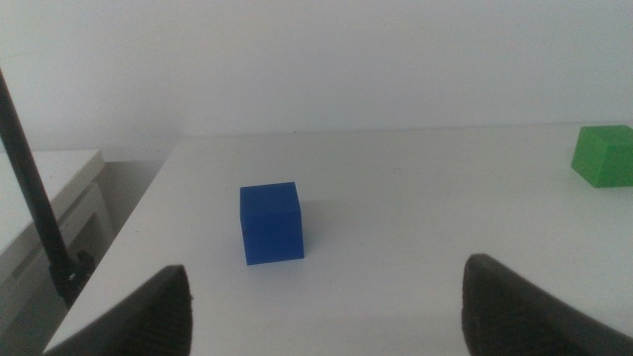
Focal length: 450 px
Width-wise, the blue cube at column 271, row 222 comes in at 48 mm.
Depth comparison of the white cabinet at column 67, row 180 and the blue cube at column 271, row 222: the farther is the white cabinet.
